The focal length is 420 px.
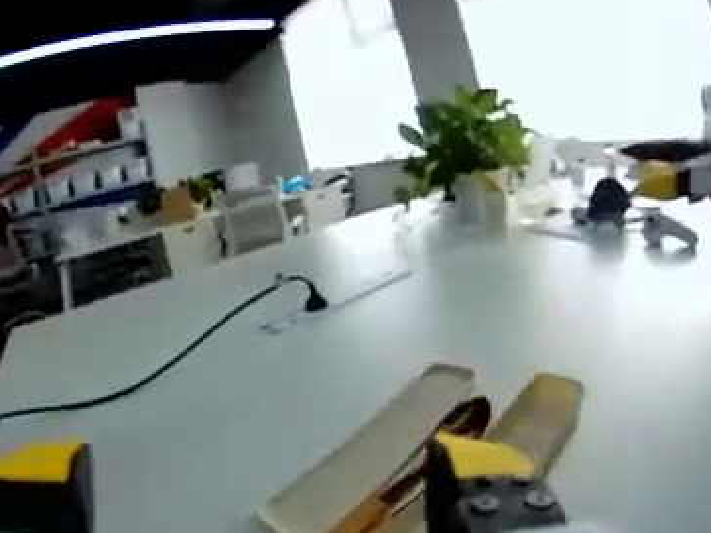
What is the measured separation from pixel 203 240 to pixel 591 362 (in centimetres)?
271.5

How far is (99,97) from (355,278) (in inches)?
185.35

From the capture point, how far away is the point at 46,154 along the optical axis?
3.480 m

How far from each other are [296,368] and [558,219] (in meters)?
0.777

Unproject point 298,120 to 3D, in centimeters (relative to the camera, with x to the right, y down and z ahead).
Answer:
(-54.5, -149.9, 404.5)

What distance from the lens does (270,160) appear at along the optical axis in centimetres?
458.2

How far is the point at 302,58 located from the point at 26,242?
3451 millimetres

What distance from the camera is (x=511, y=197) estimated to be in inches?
38.80

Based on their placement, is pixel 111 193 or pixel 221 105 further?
pixel 221 105

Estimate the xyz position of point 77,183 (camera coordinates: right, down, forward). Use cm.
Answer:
(-292.2, -91.3, 362.9)

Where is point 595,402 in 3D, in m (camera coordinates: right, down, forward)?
(0.216, 0.113, 0.302)

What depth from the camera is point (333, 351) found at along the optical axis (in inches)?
19.37

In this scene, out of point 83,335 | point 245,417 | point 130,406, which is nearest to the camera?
point 245,417

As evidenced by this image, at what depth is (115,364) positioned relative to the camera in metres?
0.514

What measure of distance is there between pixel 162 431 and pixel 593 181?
1.666m

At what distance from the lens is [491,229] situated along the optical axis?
968 millimetres

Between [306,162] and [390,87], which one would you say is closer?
[390,87]

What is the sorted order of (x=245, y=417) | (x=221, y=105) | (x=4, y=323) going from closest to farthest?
(x=245, y=417), (x=4, y=323), (x=221, y=105)

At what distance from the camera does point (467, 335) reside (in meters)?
0.475

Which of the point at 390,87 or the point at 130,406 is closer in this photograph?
the point at 130,406

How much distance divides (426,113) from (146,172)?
159.87 inches

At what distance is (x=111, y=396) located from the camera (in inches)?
16.36

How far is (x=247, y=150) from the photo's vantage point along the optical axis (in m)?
4.843
